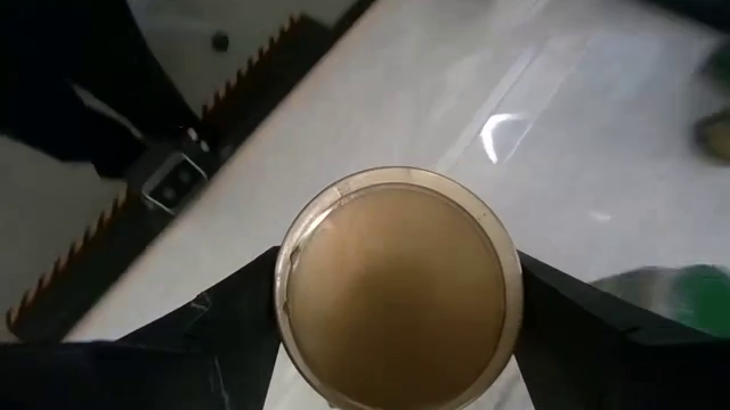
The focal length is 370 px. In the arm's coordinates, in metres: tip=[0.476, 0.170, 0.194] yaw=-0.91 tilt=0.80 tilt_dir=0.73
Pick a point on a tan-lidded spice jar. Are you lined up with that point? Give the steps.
Tan-lidded spice jar: pixel (398, 284)
Where the gripper would land if it went straight down: (398, 268)
Offset right in the image ≈ 0.000 m
Offset up in the image ≈ -0.009 m
Image right, in the arm's axes = (cos(yaw), sin(yaw)) = (cos(-0.91), sin(-0.91)) = (0.614, -0.790)
Image up, in the arm's axes = (-sin(yaw), cos(yaw)) = (0.790, 0.614)
Move = offset right × image right + offset up × image up = 0.000 × (0.614, -0.790) + (-0.009) × (0.790, 0.614) = (-0.007, -0.006) m
Goal = tip + move = (0.476, 0.170) + (-0.007, -0.006) = (0.469, 0.164) m
Length of the move = √((-0.007)² + (-0.006)²) = 0.009 m
Lined up (within 0.02 m)? 0.009 < 0.02, so yes
